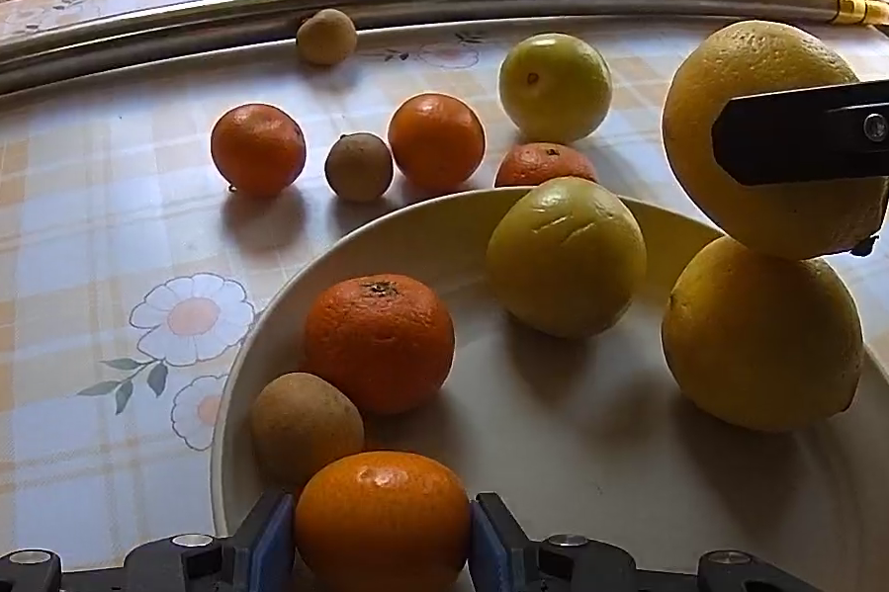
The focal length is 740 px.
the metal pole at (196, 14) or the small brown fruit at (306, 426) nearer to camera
the small brown fruit
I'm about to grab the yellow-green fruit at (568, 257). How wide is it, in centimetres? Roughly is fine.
around 4 cm
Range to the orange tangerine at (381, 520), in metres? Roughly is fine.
around 0.13 m
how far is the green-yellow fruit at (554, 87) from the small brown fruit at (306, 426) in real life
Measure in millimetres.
around 184 mm
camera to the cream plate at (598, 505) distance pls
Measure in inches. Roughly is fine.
around 7 in
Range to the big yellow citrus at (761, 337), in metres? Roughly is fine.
around 0.17 m
